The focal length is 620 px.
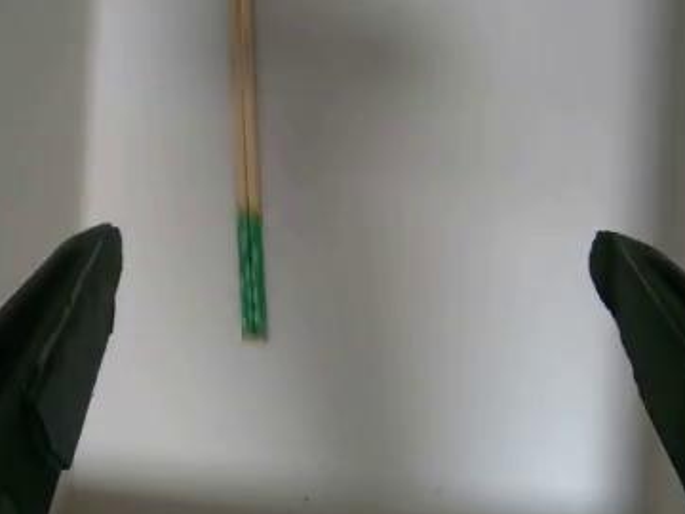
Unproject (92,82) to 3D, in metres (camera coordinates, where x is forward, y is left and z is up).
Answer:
(0.352, 0.143, 0.099)

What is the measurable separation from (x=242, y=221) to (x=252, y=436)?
0.125m

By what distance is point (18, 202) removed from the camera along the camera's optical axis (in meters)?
0.297

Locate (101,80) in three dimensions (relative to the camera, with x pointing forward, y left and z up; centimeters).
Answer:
(35.4, 13.9, 10.1)

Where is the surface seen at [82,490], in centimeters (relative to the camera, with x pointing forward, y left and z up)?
(35.9, 15.4, -13.8)

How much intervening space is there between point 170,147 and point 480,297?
0.195 meters

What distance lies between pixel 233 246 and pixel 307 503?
6.04 inches

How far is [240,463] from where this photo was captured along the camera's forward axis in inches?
14.16

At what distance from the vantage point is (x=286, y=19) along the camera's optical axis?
35.0 centimetres

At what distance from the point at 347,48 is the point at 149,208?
0.145 m

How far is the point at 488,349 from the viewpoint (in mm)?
348

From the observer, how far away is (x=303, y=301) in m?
0.358

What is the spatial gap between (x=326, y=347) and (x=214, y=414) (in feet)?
0.254

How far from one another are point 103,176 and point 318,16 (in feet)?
0.502

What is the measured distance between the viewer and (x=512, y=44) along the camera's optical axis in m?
0.338

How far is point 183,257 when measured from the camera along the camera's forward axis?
1.188 feet

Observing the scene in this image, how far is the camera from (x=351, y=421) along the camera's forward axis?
13.98 inches

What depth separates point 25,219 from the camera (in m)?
0.302
